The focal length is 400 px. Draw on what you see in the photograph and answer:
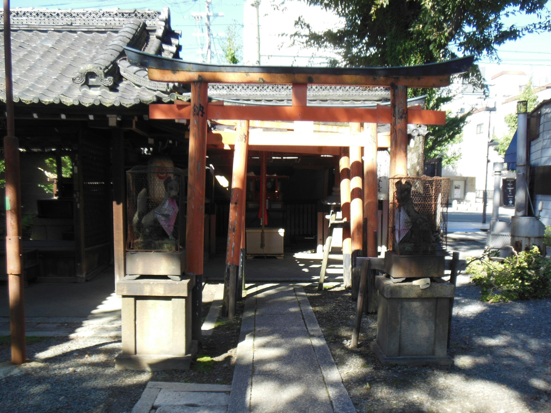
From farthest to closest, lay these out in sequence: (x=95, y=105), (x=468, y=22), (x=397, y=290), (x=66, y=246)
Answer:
(x=468, y=22)
(x=66, y=246)
(x=95, y=105)
(x=397, y=290)

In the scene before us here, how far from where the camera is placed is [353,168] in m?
6.93

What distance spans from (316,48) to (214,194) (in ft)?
18.9

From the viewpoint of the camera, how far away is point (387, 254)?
4138 millimetres

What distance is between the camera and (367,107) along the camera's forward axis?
7074mm

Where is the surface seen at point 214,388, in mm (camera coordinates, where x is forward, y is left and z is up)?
(3675, 552, -1641)

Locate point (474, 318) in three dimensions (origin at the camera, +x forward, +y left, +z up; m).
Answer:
(5.36, -2.68, -1.50)

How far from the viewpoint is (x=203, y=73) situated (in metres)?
4.48

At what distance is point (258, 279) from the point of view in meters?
8.03

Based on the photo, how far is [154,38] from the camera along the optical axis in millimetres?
8220

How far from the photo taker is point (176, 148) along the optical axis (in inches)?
325

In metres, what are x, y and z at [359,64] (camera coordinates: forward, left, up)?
(12.39, -2.58, 4.38)

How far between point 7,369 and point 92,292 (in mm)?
2992

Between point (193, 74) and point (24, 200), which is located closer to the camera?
point (193, 74)

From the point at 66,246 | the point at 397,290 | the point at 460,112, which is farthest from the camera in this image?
the point at 460,112

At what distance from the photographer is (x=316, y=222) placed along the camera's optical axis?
13573 millimetres

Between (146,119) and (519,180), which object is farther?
(519,180)

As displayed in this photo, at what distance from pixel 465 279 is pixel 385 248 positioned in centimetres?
178

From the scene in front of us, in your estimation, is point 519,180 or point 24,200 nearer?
point 519,180

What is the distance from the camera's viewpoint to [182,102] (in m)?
5.36

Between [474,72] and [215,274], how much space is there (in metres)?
8.92

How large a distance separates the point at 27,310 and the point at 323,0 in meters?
10.1

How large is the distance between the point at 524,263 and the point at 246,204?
7.73 metres
